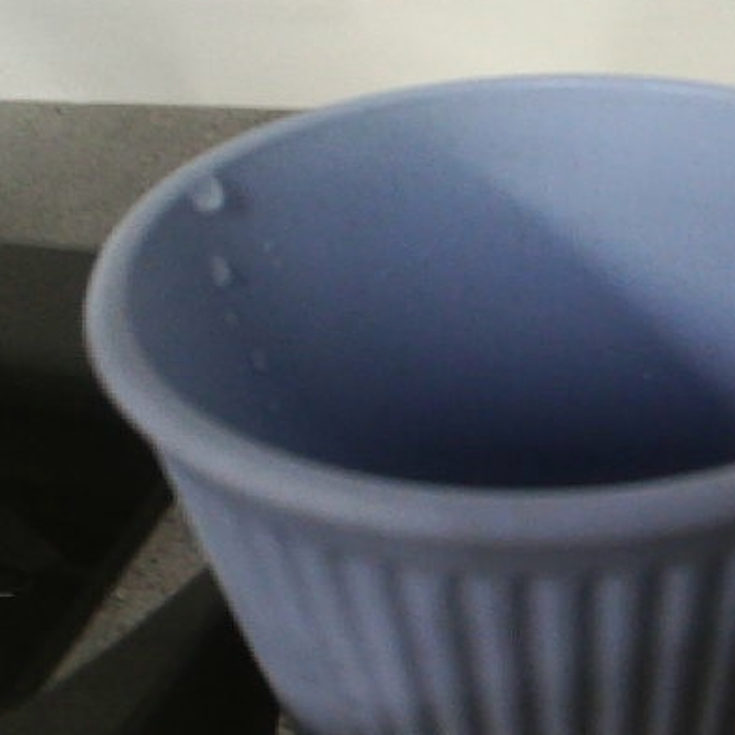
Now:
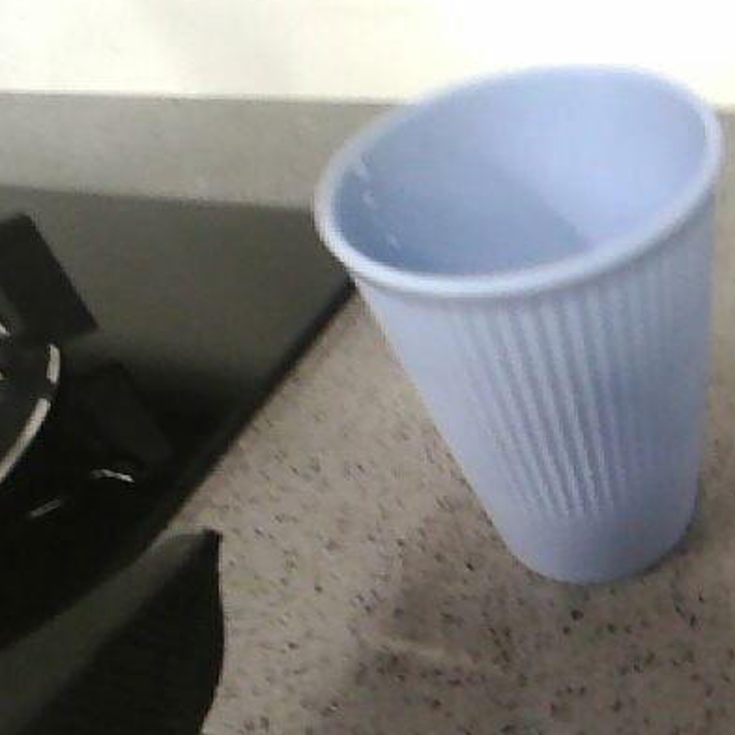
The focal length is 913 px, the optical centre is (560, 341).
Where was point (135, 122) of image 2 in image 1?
[8, 136]
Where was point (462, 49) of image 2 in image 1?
[384, 50]
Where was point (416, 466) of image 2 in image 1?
hidden
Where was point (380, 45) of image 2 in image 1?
[287, 45]
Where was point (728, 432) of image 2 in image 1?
hidden
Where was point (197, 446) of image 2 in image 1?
[76, 592]
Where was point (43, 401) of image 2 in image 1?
out of view
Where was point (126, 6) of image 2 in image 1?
out of view
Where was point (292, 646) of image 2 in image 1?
out of view
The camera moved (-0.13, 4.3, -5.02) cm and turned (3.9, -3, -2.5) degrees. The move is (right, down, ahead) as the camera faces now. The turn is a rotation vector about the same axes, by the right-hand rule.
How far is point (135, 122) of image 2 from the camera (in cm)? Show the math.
Same point in image 1: (8, 136)
Lens distortion: small
Corrected for the turn = (8, 136) rotated by (-3.9, 3, 2.5) degrees = (86, 184)
Shift in y = 184 − 122 = 62 px
Pixels from centre = 184 − 341 = -157 px
Depth = (focal length × move down − pixels from centre × move ahead) / shift = (913 × 4.3 − (-157) × (-5.02)) / 62 = (3925.9 − 788.14) / 62 = 3137.76 / 62 = 50.6 cm
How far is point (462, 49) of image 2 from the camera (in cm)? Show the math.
Same point in image 1: (384, 50)
Lens distortion: small
Corrected for the turn = (384, 50) rotated by (-3.9, 3, 2.5) degrees = (447, 113)
Shift in y = 113 − 49 = 64 px
Pixels from centre = 113 − 341 = -228 px
Depth = (focal length × move down − pixels from centre × move ahead) / shift = (913 × 4.3 − (-228) × (-5.02)) / 64 = (3925.9 − 1144.56) / 64 = 2781.34 / 64 = 43.5 cm
